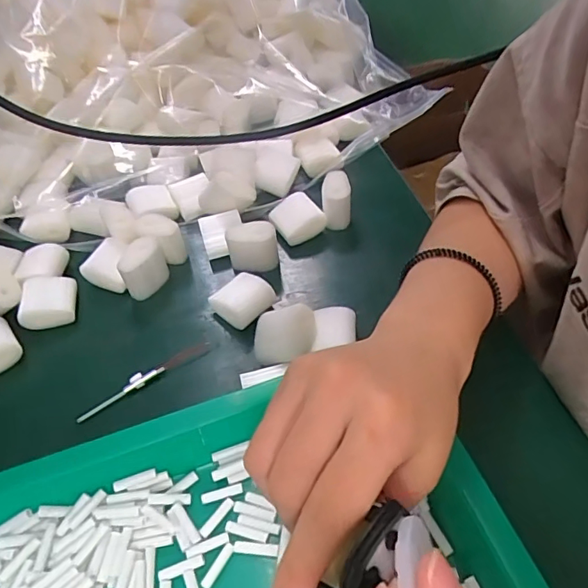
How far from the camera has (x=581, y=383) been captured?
0.263 m

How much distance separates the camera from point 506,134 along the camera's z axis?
0.295m

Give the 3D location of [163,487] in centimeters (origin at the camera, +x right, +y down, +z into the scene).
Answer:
(-7.2, 10.6, 27.2)

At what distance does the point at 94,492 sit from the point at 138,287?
148 millimetres

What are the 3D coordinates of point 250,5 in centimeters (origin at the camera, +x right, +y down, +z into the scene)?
(-5.0, -33.6, 57.7)

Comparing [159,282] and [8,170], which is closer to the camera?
[159,282]

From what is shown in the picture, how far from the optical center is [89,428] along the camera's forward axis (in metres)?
0.307

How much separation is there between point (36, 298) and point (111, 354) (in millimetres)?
68

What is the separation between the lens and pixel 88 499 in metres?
0.262

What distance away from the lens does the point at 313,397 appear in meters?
0.183

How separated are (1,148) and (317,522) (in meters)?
0.441

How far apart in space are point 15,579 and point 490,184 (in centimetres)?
33.7

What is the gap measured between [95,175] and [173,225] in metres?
0.119

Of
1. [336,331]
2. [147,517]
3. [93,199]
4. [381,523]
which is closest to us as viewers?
[381,523]

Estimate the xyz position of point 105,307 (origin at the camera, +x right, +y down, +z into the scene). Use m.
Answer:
(-0.141, 0.010, 0.371)

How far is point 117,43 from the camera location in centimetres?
51.0

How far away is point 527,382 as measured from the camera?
0.980 feet

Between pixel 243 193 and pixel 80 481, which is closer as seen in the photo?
pixel 80 481

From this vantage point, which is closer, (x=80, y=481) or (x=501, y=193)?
(x=80, y=481)

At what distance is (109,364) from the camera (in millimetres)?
337

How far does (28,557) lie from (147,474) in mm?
67

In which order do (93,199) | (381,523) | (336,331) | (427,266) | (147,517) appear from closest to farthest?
(381,523) < (147,517) < (427,266) < (336,331) < (93,199)

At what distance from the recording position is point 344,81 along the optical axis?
519 mm
